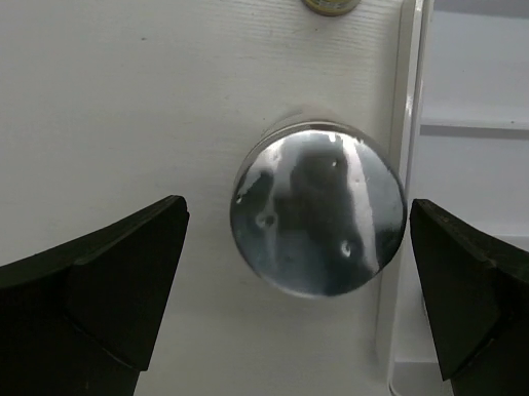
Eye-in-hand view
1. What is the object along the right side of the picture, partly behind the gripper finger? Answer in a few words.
A white tray with divided compartments
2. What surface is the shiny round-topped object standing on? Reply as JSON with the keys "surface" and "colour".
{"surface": "flat tabletop or similar surface", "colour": "whitish grey"}
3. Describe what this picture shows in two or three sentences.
A container with a shiny, silvery round top is seen from above, between two dark gripper fingers. It stands on a pale surface, next to a white divided tray or organizer on the right. Part of another round object with a yellowish rim shows at the top edge.
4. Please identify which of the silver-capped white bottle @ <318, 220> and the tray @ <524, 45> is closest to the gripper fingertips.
The silver-capped white bottle.
